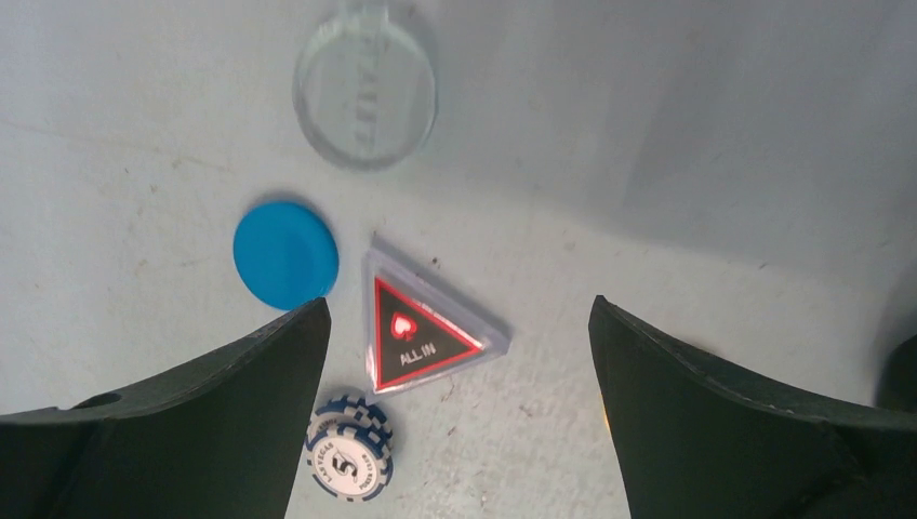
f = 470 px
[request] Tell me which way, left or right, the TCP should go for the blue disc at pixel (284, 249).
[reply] Left
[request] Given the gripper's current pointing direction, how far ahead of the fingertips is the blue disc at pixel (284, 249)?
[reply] About 2.1 in
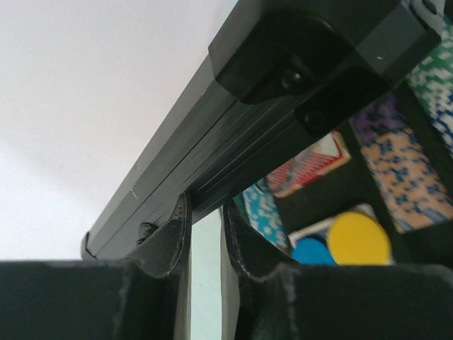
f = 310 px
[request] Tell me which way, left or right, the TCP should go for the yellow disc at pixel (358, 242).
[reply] Right
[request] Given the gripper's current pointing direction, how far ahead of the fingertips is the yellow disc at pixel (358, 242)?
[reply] About 1.0 in
